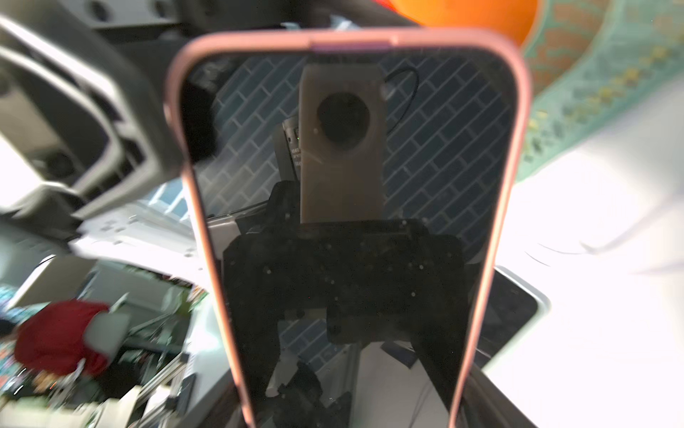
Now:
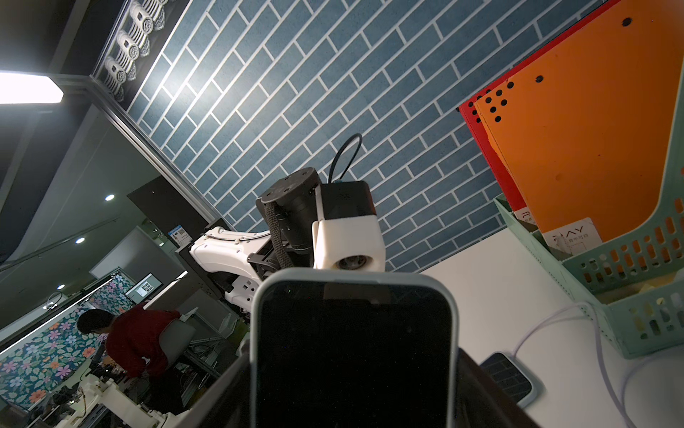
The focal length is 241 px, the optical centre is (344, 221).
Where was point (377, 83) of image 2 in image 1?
out of view
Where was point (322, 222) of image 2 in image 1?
moved
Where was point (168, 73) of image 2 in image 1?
out of view
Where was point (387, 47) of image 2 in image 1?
out of view
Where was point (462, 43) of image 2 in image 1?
out of view
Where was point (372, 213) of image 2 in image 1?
moved
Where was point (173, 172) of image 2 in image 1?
out of view
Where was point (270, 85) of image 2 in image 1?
out of view
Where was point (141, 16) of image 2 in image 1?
out of view
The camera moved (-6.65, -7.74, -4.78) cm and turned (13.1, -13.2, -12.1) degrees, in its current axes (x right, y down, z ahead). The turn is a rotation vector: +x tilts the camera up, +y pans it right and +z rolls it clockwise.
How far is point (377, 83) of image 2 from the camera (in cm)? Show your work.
In image 1: out of view, so can't triangulate
Estimated depth: about 55.0 cm
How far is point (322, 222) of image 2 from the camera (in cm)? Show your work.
In image 1: it moved, so can't triangulate
Estimated depth: about 12.8 cm
